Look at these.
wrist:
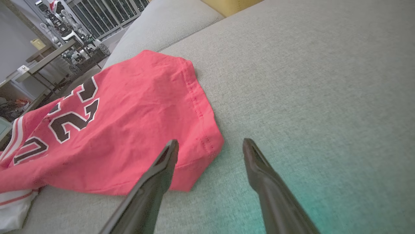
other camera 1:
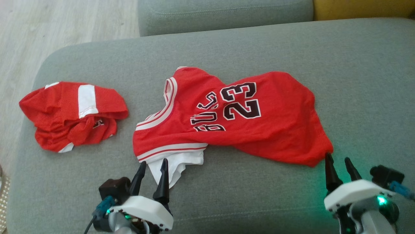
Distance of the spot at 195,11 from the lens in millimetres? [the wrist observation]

623

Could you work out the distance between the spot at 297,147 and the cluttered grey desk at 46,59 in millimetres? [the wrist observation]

2533

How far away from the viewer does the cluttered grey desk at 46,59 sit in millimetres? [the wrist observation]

1666

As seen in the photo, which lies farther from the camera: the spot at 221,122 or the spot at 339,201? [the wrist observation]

spot at 221,122

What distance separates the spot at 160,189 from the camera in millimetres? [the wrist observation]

77

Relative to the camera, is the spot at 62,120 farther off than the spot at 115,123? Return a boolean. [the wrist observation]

True

